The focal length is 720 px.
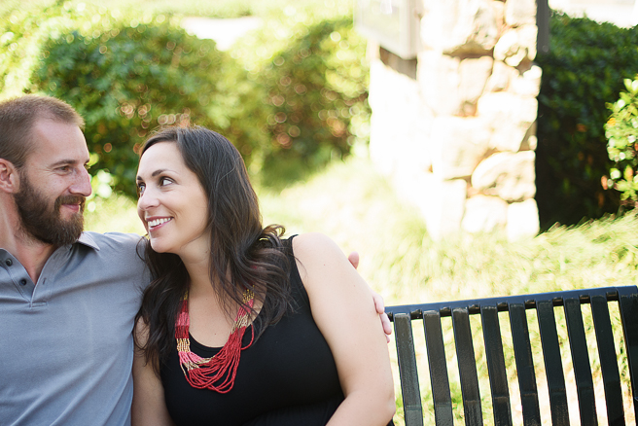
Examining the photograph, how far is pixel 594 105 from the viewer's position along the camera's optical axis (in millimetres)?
4698

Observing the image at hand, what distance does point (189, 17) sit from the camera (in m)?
17.5

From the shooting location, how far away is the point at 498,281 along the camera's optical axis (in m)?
3.98

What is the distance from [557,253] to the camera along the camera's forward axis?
13.6 ft

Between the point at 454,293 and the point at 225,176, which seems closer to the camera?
the point at 225,176

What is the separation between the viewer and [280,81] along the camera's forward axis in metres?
7.49

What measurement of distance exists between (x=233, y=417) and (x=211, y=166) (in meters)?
0.76

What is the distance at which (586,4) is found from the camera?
1145 centimetres

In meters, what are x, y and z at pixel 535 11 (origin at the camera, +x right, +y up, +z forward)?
(1.26, 1.18, 4.25)

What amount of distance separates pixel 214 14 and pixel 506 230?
580 inches

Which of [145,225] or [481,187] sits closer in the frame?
[145,225]

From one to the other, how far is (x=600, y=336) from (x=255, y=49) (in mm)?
5559

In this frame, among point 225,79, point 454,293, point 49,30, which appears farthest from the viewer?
point 225,79

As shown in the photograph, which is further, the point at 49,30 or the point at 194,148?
the point at 49,30

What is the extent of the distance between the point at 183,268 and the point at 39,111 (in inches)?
26.9

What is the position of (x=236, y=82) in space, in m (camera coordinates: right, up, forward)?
(-0.82, 1.30, 7.11)

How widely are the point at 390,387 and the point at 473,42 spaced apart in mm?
2669

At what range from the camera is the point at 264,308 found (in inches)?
83.5

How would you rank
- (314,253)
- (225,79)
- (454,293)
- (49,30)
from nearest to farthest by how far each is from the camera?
(314,253) → (454,293) → (49,30) → (225,79)

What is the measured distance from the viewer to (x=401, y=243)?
447 centimetres

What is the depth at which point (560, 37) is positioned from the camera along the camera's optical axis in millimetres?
5283

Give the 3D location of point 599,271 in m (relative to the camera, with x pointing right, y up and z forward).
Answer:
(1.53, -0.32, 3.96)

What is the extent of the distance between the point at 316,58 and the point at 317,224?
98.4 inches
